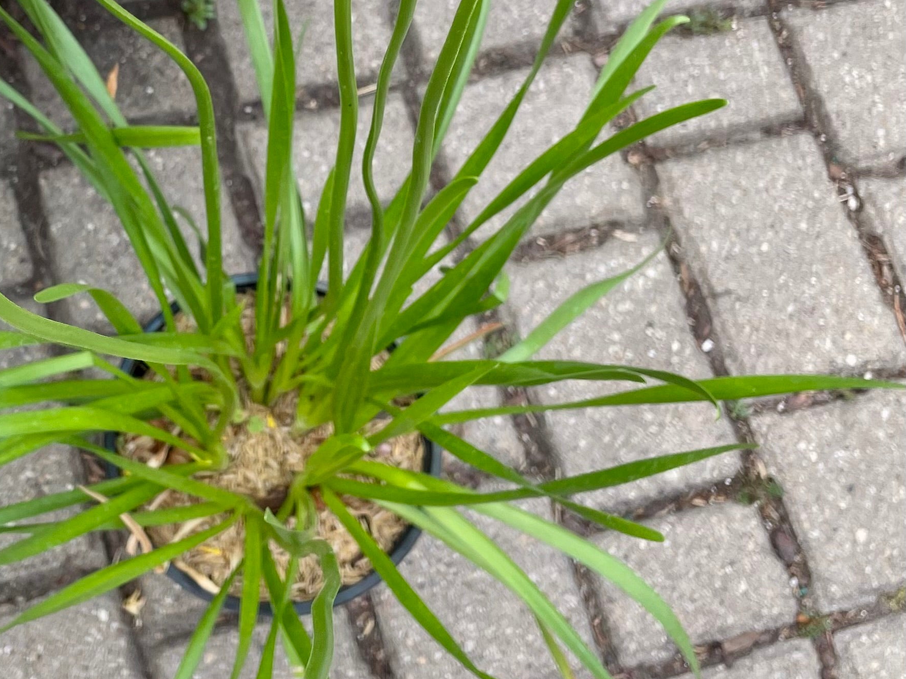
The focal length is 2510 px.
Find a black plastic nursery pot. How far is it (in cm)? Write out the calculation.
Pixel: (300, 606)
Endpoints: (147, 325), (360, 595)
Apparent span = √((360 - 147)² + (595 - 325)²) = 344 px
Real span ≈ 18.0 cm
Depth = focal length × real span / apparent span = 2510 × 18.0 / 344 = 131.3 cm
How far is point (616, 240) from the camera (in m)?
1.510
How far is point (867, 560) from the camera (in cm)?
145.0
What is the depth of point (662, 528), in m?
1.440
